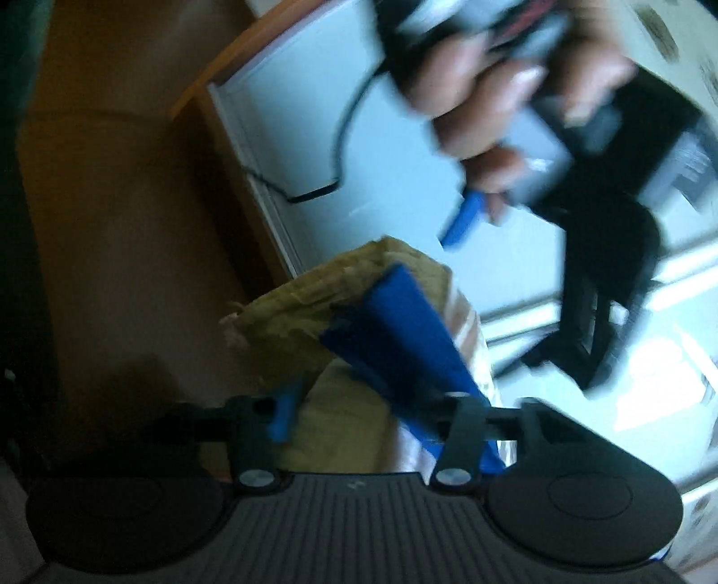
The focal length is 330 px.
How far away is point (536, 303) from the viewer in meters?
0.60

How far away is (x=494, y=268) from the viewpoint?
0.62 m

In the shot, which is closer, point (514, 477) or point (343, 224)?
point (514, 477)

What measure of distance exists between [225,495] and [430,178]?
637mm

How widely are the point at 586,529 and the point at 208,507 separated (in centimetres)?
6.3

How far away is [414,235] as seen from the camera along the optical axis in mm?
667

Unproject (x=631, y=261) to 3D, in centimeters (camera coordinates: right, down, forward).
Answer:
(12.1, -1.7, 11.0)

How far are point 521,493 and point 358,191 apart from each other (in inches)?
26.98

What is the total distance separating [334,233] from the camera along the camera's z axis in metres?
0.75

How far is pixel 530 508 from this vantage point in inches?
1.73

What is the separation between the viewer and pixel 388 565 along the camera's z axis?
3.6 centimetres

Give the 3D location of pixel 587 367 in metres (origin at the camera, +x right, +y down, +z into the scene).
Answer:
(0.122, 0.036, 0.144)

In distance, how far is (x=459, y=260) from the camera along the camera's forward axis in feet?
2.12

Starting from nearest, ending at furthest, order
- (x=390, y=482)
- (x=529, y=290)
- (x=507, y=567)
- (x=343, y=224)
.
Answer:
1. (x=507, y=567)
2. (x=390, y=482)
3. (x=529, y=290)
4. (x=343, y=224)

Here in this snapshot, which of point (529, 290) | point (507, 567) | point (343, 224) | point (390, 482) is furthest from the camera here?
point (343, 224)

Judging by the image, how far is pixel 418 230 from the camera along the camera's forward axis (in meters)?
0.66

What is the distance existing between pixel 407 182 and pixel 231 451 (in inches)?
24.94

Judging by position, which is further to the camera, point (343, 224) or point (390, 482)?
point (343, 224)

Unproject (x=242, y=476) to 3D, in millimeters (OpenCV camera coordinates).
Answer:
(-22, 34, 55)

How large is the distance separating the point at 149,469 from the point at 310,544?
3.6 centimetres

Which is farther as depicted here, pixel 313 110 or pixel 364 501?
pixel 313 110

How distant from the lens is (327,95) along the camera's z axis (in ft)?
1.97

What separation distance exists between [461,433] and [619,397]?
79.8 centimetres
